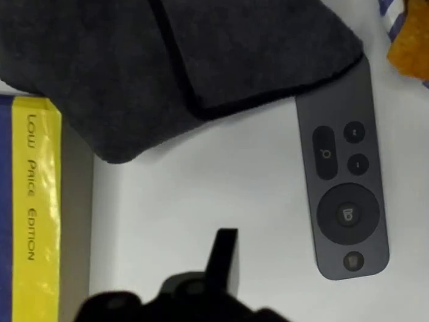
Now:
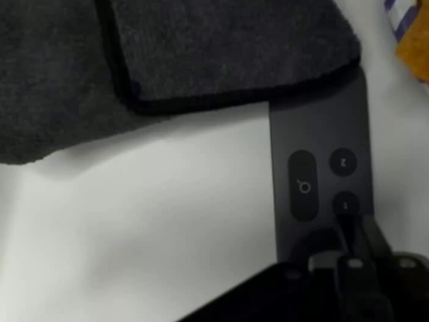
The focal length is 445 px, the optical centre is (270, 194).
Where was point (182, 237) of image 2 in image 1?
[239, 198]
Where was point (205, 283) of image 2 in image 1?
[258, 228]
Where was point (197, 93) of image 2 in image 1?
[242, 98]
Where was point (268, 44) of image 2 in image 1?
[291, 57]
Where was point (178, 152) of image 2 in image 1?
[229, 135]
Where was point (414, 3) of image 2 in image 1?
[402, 10]
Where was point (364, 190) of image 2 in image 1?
[372, 152]
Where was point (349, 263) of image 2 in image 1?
on the gripper
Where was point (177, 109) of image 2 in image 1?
[229, 111]
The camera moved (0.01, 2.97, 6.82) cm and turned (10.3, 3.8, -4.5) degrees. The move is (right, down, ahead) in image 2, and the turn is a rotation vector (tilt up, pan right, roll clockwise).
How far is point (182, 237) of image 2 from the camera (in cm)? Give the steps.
Match in image 1: (239, 198)
Lens distortion: small
Corrected for the turn = (239, 198) rotated by (-10.3, -3.8, 4.5) degrees = (205, 276)
Disparity in y = 276 - 237 = 39 px
Pixels from centre = 276 - 194 = 82 px
Depth = (focal length · move down - pixels from centre · move ahead) / disparity = (445 · 2.97 - 82 · 6.82) / 39 = (1321.65 - 559.24) / 39 = 762.41 / 39 = 19.5 cm
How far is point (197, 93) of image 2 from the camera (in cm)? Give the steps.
Match in image 1: (242, 98)
Lens distortion: small
Corrected for the turn = (242, 98) rotated by (-10.3, -3.8, 4.5) degrees = (218, 176)
Disparity in y = 176 - 93 = 83 px
Pixels from centre = 176 - 194 = -18 px
Depth = (focal length · move down - pixels from centre · move ahead) / disparity = (445 · 2.97 - (-18) · 6.82) / 83 = (1321.65 - (-122.76)) / 83 = 1444.41 / 83 = 17.4 cm
